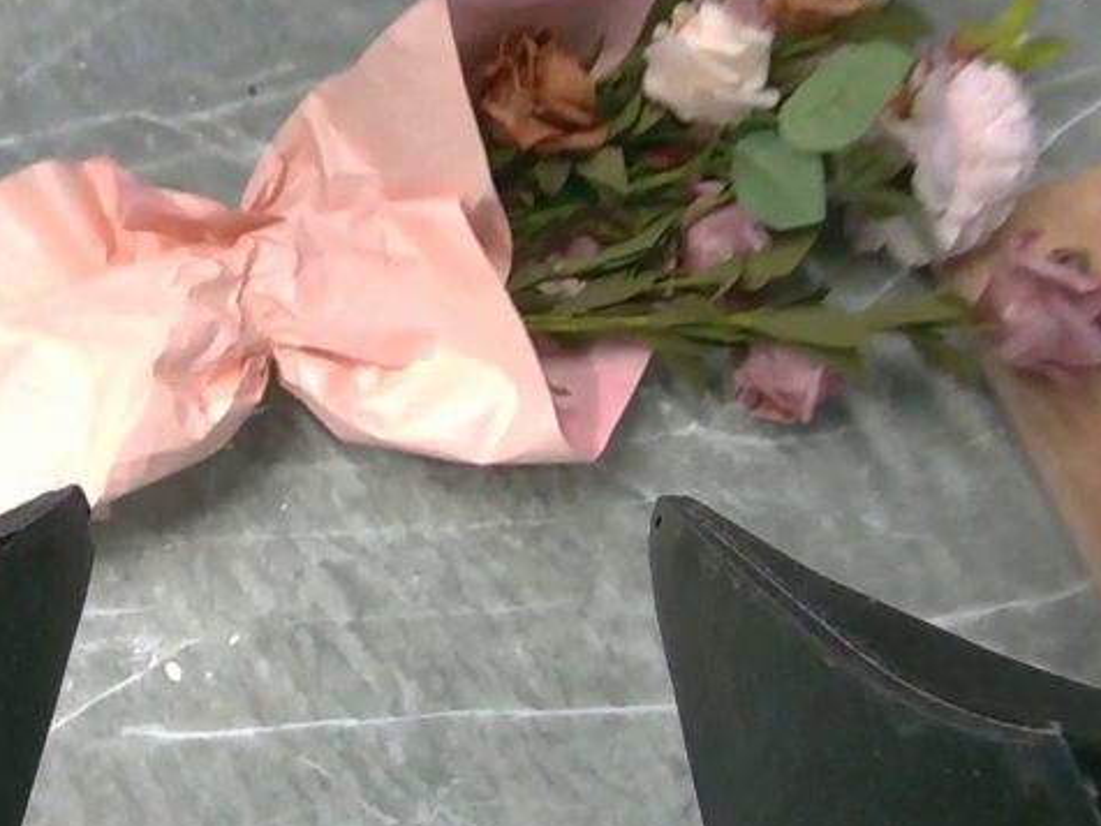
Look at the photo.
Once the photo is flipped top to bottom, which side of the frame holds the pink paper located at (x=107, y=308), left or right?
Answer:
left
If the pink paper located at (x=107, y=308) were dragged vertically to the bottom of the photo, would the bottom-right quarter contain it?
Answer:
no
